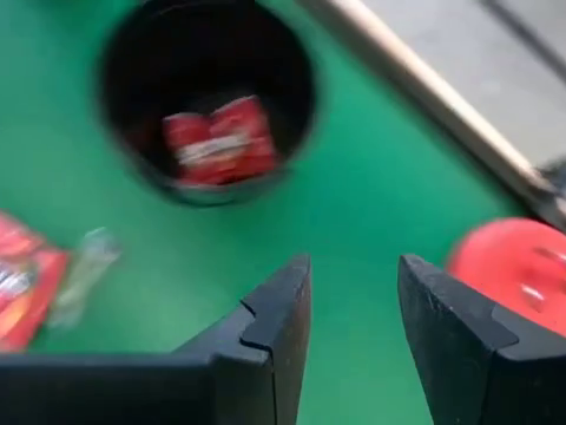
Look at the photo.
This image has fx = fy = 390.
The end effector points straight at the black cup located at x=197, y=53 after shifting 12 centimetres left and 6 centimetres up.
Measured sideways from the fingers, the position of the red candy packet located at x=221, y=142 is 10 centimetres left.
To be level with the black cup located at x=197, y=53, the gripper must still advance 24 centimetres.
The axial distance from the jaws to the red candy packet located at x=221, y=142 is 24 centimetres.
